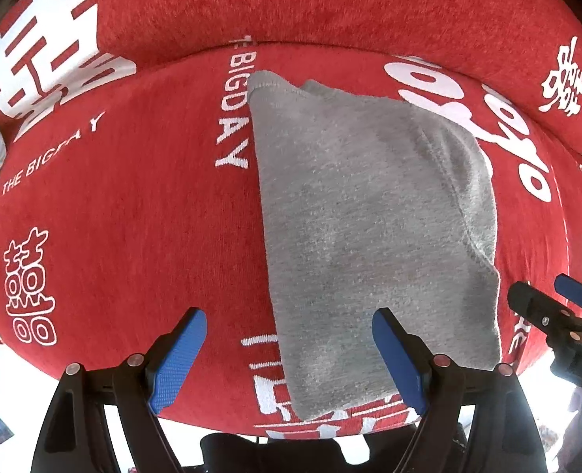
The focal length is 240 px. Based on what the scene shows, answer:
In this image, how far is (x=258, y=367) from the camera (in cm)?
20.5

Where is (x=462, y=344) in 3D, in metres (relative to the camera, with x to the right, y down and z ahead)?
(0.155, 0.096, 0.162)

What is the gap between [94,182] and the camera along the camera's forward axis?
241 millimetres

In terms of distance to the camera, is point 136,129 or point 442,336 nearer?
point 442,336

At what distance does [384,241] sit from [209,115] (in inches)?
9.10

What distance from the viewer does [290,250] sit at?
168mm

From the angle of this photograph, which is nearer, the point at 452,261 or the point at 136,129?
the point at 452,261

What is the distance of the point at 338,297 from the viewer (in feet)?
0.532

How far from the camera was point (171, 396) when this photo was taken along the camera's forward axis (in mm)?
69

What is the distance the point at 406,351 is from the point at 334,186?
4.93 inches

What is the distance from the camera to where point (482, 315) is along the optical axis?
0.163m

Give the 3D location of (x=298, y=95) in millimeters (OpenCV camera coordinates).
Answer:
(7, -132, 199)

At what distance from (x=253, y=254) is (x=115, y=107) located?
0.315 metres

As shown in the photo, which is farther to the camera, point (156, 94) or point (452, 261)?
point (156, 94)

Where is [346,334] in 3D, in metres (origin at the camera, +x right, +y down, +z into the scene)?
(0.040, 0.070, 0.161)

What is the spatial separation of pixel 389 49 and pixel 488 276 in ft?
1.097

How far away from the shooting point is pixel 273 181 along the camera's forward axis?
0.176 metres

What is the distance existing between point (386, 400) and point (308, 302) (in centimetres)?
17.2

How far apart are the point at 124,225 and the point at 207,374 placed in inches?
7.46

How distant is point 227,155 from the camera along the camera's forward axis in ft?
0.765

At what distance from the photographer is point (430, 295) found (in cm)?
16.9
